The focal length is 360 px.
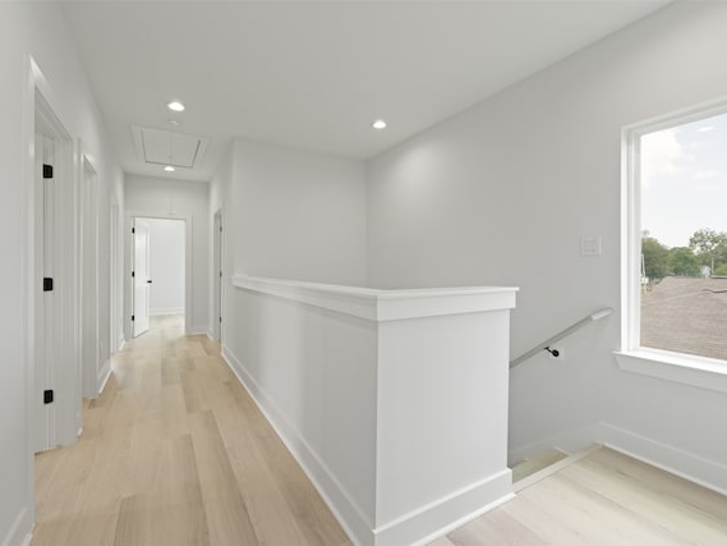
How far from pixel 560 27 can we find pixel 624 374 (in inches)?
84.7

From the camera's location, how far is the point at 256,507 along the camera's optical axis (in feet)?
5.58

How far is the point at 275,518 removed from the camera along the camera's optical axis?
5.34 ft

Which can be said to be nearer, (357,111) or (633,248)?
(633,248)

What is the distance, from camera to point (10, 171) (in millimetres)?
1323

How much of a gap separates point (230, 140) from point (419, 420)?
370 cm

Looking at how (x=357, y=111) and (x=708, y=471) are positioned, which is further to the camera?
(x=357, y=111)

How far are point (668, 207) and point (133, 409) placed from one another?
3993mm

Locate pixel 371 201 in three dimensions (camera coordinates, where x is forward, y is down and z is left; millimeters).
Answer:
(4820, -965, -94)

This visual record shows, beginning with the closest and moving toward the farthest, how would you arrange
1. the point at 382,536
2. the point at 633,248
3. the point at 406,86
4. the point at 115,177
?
the point at 382,536
the point at 633,248
the point at 406,86
the point at 115,177

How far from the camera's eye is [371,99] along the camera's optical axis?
314 centimetres

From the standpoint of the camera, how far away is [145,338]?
559 centimetres

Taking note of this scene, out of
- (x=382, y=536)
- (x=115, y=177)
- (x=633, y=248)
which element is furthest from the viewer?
(x=115, y=177)

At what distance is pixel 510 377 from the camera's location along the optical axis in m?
2.97

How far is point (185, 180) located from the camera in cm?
583

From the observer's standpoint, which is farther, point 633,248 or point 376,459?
point 633,248

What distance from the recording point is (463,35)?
2288 millimetres

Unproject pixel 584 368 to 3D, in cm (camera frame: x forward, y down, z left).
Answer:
(244, 64, -147)

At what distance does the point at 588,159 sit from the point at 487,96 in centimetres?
110

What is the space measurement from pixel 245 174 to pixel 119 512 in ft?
10.6

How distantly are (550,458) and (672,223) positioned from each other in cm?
167

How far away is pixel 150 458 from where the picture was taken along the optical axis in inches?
82.6

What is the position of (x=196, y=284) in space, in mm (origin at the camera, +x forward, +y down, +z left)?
(5943, 194, 2844)
